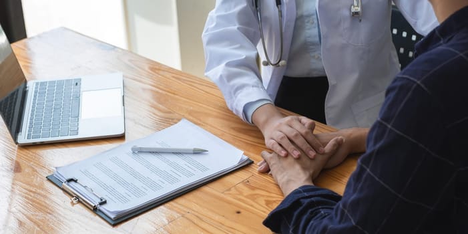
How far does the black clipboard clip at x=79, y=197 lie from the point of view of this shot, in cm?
Its depth is about 147.5 cm.
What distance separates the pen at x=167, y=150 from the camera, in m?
The pen at x=167, y=150 sits about 1.581 m away.
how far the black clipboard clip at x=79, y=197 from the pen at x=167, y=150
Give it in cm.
About 18.8 cm, straight-line.
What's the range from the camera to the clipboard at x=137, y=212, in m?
I'd say 1.440 m.
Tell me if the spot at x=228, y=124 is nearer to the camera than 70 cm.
No
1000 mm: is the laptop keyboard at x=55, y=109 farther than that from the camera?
Yes
